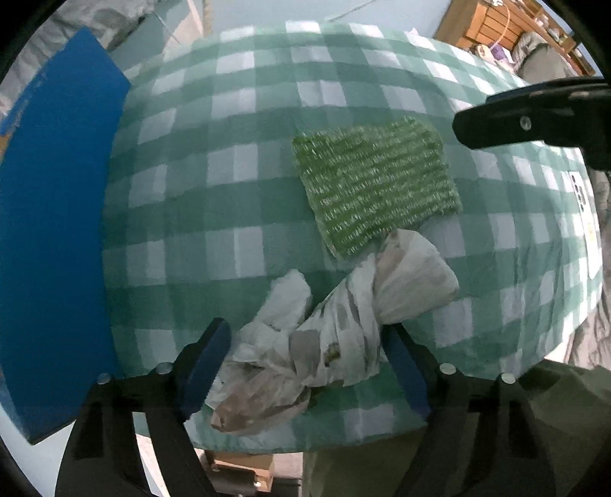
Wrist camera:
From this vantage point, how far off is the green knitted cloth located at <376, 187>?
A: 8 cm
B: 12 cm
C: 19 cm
B
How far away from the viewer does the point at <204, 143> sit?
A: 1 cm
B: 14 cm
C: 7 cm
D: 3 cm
B
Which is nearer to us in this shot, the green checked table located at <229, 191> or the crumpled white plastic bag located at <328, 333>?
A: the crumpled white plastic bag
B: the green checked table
A
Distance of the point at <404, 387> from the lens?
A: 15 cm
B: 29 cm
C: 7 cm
C
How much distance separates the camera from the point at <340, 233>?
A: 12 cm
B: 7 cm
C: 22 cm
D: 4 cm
A
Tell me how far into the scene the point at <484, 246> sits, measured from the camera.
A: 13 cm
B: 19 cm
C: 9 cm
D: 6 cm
A
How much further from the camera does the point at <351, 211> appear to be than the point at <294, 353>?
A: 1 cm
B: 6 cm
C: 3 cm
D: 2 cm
C
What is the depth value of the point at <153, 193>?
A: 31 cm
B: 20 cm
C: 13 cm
C
